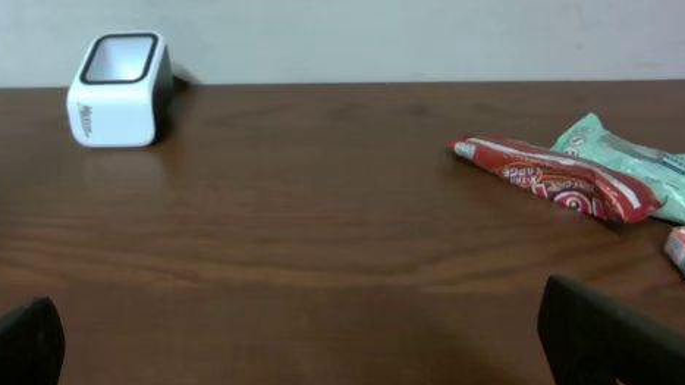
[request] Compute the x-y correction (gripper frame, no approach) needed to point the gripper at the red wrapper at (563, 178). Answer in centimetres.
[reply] 21.4cm to the right and 9.8cm down.
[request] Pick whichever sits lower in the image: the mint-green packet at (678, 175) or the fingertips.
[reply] The fingertips.
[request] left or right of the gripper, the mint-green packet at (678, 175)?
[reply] Right.
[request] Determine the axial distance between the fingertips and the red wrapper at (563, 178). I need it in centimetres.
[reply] 25.9cm.
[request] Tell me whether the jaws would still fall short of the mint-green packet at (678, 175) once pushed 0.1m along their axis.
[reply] Yes.
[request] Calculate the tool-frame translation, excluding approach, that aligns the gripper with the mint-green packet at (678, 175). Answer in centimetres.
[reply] 28.6cm to the right and 8.6cm down.
